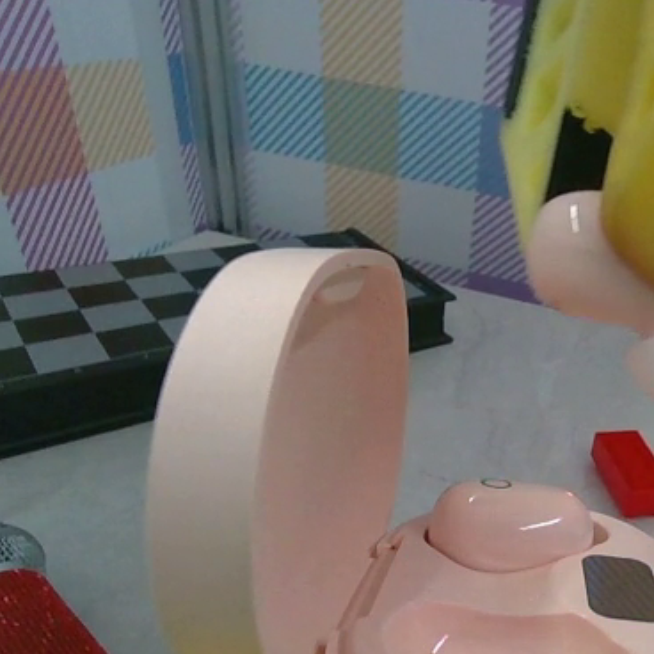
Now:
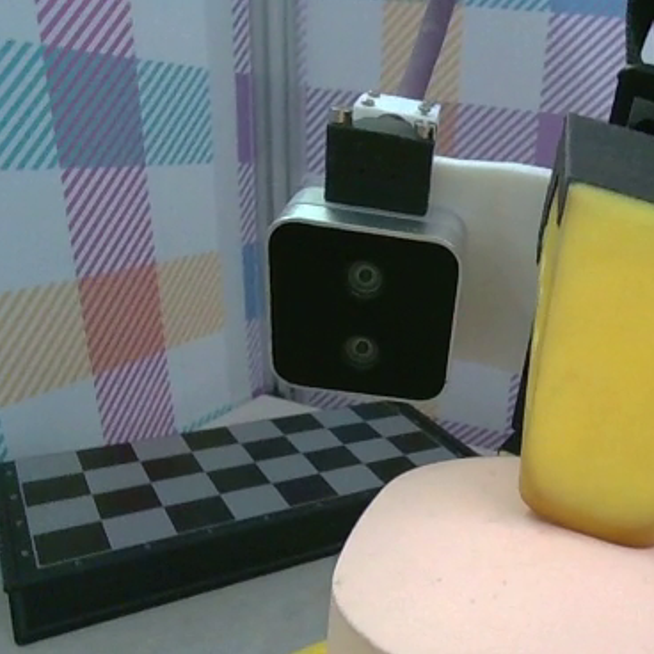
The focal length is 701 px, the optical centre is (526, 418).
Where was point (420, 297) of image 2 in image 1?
moved
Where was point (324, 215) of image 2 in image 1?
moved
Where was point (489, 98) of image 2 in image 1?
out of view
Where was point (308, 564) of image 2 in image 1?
hidden
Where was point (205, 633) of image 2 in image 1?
[148, 460]
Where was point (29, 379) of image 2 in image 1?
out of view
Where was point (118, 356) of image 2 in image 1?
[31, 175]
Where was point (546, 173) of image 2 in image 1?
out of view
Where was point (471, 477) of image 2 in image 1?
moved
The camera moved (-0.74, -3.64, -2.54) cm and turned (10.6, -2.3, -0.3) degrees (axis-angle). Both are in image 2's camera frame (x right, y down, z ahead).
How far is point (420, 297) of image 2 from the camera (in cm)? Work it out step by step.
In image 1: it moved, so can't triangulate
Depth ≈ 15.4 cm
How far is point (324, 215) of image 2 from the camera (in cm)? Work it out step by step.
In image 1: it moved, so can't triangulate
Depth ≈ 14.7 cm
